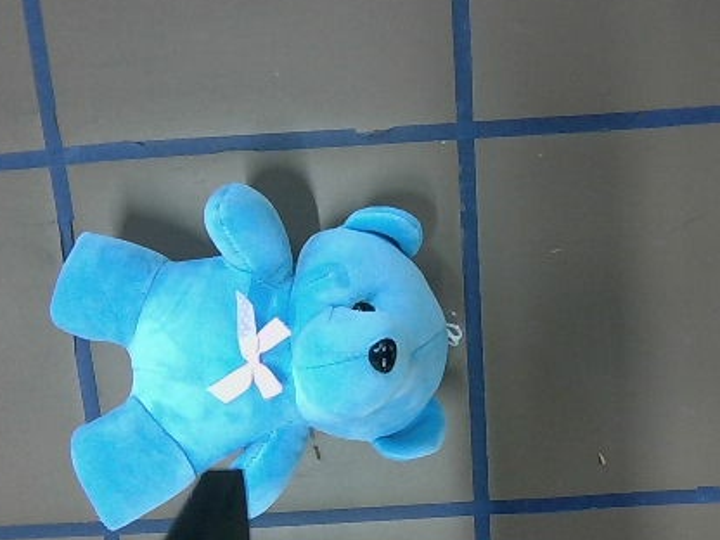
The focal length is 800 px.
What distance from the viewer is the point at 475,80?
0.46 meters

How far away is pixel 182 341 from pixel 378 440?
119mm

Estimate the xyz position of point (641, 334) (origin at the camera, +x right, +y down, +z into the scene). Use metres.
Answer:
(0.167, 0.039, 0.465)

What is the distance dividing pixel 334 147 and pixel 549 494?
245 mm

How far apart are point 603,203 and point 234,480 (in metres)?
0.36

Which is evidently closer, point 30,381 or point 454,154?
point 454,154

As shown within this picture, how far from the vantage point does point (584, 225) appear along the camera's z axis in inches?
18.12

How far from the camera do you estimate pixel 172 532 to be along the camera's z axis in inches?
4.99

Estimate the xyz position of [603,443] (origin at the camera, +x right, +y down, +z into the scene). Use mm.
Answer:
(147, 106, 474)

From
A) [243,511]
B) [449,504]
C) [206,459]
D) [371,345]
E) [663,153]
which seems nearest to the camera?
[243,511]

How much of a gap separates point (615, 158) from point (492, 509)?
0.22 metres

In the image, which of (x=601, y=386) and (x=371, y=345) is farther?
(x=601, y=386)

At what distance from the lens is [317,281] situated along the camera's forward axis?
1.360ft

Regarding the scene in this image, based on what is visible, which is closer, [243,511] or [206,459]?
[243,511]

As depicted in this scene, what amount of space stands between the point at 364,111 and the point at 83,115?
0.16 metres

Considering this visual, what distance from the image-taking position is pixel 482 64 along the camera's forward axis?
1.490ft

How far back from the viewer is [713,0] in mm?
441

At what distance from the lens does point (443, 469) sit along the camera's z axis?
0.48 metres

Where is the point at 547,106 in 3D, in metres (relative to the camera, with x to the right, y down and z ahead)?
(0.108, -0.094, 0.454)

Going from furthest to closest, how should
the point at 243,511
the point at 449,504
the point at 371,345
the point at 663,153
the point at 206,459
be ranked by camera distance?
the point at 449,504, the point at 663,153, the point at 206,459, the point at 371,345, the point at 243,511

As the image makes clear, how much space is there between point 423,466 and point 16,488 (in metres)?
0.25

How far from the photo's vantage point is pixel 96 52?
47.1 cm

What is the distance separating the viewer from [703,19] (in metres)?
0.44
